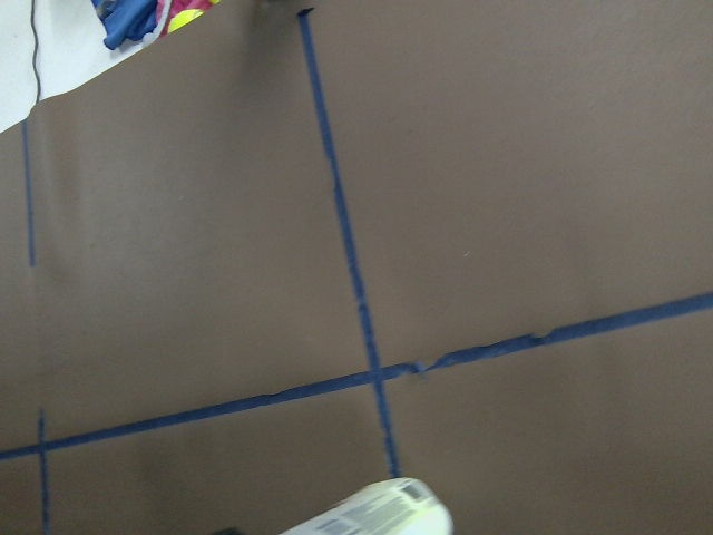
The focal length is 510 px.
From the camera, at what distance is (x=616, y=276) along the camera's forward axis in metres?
0.353

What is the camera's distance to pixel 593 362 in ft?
1.157

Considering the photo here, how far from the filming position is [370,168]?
0.440m

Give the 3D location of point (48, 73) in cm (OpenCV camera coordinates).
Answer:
(-48.6, -30.3, 80.6)

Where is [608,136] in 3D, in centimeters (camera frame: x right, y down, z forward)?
(17.8, -9.2, 36.6)

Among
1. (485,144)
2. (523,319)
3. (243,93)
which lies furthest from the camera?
(243,93)

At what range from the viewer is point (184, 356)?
1.630 ft

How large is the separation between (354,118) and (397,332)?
7.48 inches

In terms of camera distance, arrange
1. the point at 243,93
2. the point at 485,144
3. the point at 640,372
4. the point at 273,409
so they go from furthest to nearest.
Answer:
the point at 243,93
the point at 273,409
the point at 485,144
the point at 640,372

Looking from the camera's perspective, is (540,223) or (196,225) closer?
(540,223)

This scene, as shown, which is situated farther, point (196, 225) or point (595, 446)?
point (196, 225)

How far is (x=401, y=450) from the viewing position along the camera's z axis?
399mm

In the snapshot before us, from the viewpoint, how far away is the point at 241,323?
1.558 ft

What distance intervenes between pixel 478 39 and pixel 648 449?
32.5cm

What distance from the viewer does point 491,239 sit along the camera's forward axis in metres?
0.391

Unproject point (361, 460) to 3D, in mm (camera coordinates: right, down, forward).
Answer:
(3, 156, 411)

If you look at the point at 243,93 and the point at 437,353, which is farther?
the point at 243,93

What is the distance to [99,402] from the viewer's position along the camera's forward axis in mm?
534

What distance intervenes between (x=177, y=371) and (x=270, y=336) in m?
0.110

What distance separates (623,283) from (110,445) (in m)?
0.494

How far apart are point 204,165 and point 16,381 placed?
34.4 centimetres

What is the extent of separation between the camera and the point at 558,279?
0.368 meters

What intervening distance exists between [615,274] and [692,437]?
0.112 m
